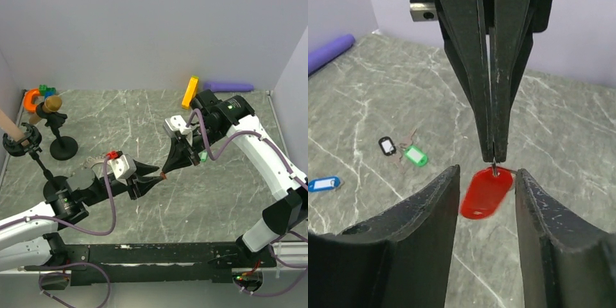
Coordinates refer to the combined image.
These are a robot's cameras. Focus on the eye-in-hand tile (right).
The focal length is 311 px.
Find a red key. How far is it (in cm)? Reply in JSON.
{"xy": [483, 195], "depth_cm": 16.6}
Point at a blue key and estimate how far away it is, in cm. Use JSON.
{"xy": [323, 184], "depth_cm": 47.5}
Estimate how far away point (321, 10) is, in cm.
69.2
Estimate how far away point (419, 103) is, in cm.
62.5
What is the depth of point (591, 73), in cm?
71.7
